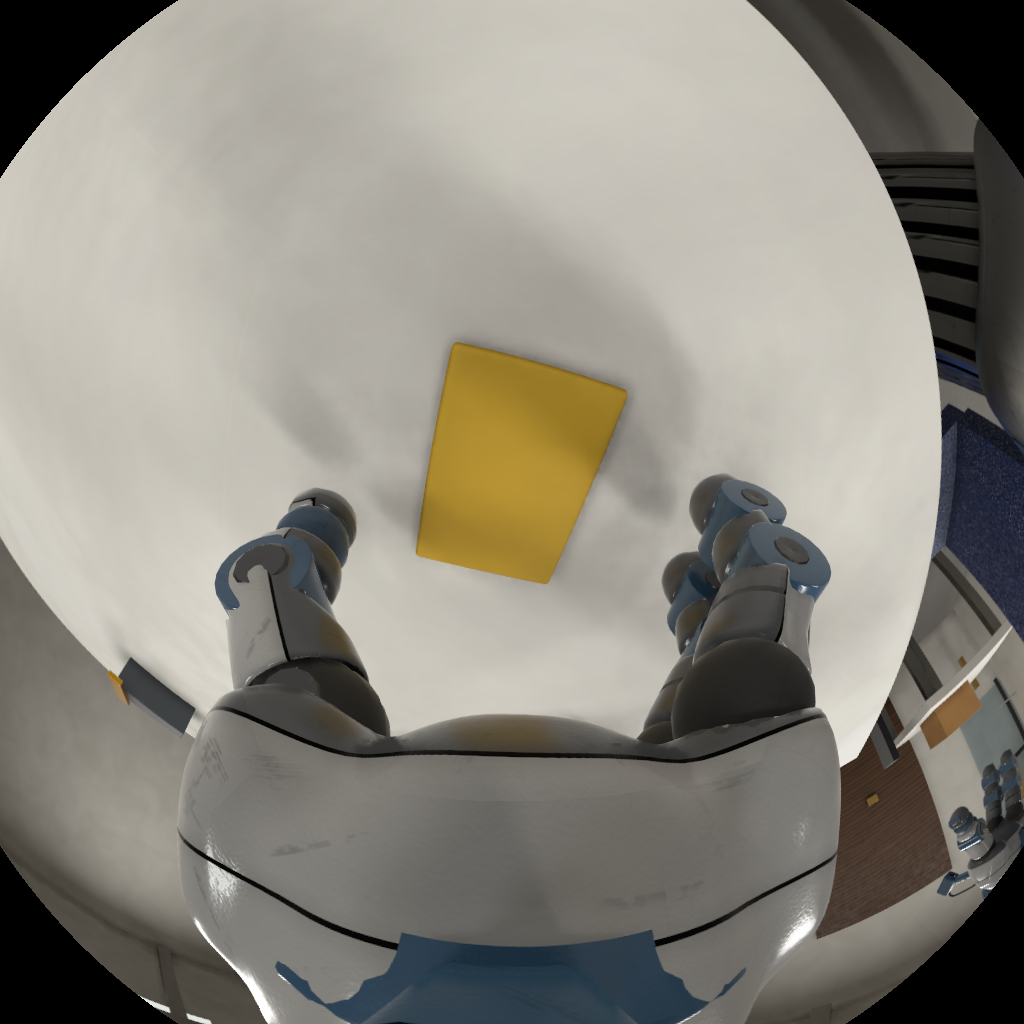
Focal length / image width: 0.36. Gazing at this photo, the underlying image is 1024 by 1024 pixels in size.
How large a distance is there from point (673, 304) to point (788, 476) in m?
0.092

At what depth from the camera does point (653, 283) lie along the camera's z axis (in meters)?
0.096

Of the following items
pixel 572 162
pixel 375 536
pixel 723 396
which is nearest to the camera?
pixel 572 162

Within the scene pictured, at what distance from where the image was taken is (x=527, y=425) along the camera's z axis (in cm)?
12.1

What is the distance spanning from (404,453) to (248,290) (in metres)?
0.091

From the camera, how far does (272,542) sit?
79 millimetres

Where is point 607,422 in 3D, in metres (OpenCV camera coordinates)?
(0.032, -0.030, 0.119)

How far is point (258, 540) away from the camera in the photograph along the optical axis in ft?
0.259

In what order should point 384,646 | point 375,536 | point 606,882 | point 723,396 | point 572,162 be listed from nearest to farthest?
point 606,882 < point 572,162 < point 723,396 < point 375,536 < point 384,646

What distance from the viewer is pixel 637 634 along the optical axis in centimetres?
18.6

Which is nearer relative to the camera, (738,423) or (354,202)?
(354,202)

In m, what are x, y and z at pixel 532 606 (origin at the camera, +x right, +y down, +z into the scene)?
(0.010, 0.046, 0.174)

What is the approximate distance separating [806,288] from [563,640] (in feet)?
0.655

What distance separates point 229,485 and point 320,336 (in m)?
0.091

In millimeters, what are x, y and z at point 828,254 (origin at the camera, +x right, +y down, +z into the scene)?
(120, -97, 77)

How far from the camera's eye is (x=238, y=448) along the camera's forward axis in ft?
0.427

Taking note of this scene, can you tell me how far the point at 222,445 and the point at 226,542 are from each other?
0.204 feet

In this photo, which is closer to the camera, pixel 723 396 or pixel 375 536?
pixel 723 396

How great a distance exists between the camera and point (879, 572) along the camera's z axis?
164 mm

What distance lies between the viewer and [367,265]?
0.094m

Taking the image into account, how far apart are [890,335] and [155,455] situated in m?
0.368

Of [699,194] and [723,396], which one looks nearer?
[699,194]

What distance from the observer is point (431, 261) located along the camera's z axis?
0.310ft
